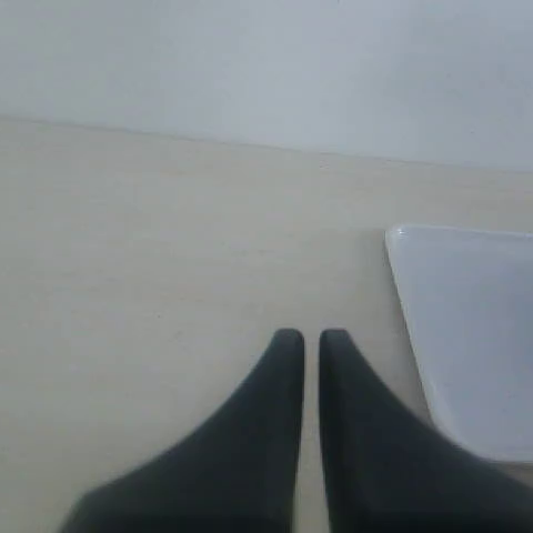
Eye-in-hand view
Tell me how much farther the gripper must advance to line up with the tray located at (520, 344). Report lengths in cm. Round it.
25
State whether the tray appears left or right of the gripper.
right
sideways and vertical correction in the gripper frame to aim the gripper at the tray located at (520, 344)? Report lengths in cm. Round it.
right by 15 / down by 14
